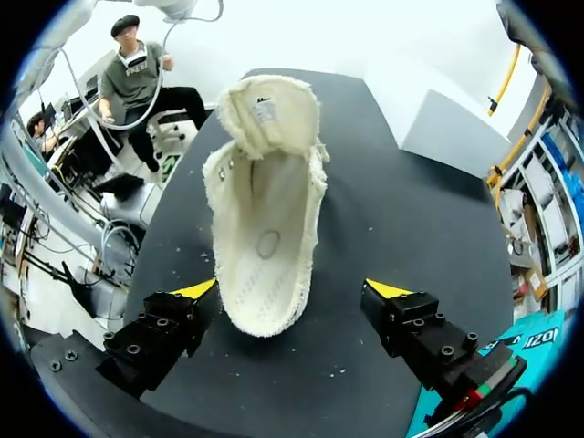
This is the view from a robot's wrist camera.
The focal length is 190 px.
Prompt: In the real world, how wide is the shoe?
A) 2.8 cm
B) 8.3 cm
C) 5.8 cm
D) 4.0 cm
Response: B

